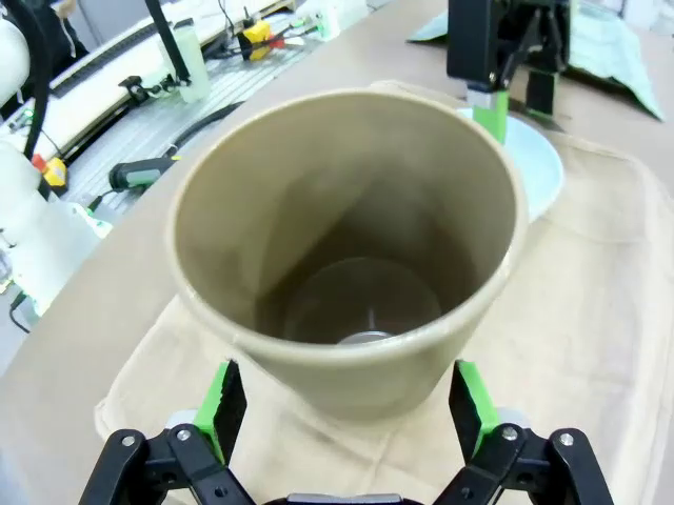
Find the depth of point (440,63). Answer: 441 mm
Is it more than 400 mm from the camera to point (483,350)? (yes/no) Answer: No
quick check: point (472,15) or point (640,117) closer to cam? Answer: Point (472,15)
